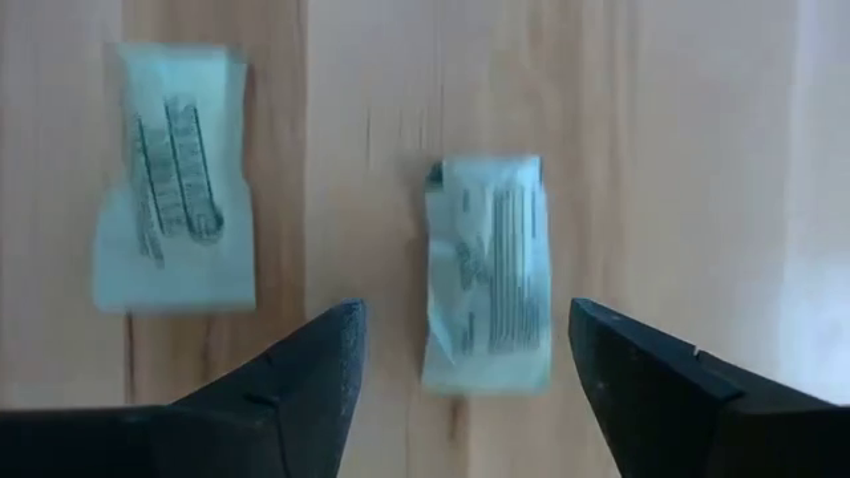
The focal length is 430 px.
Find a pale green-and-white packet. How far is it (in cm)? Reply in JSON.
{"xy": [488, 352], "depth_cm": 11.2}
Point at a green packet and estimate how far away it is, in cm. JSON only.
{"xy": [175, 223], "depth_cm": 10.2}
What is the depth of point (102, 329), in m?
0.10
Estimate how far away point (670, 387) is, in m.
0.07
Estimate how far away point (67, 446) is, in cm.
3.6
